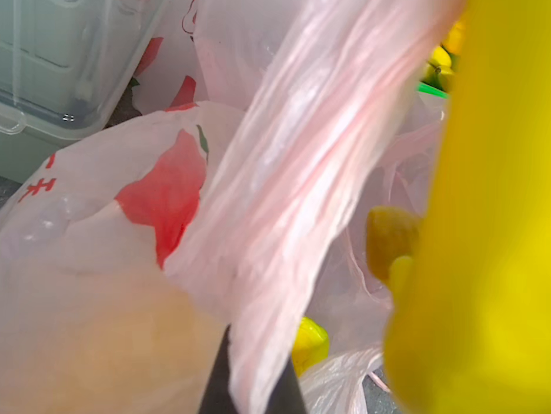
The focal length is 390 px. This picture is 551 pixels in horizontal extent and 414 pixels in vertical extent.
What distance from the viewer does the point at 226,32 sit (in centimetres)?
29.6

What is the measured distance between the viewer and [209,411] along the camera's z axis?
0.07 metres

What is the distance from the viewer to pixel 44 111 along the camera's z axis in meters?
0.22

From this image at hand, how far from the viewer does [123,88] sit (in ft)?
0.89

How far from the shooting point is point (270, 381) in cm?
7.8

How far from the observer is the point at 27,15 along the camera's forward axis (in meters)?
0.18

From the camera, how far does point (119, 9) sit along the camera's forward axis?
0.23m

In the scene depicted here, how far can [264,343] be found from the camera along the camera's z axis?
7.7 cm

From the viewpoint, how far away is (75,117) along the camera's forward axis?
0.23 metres
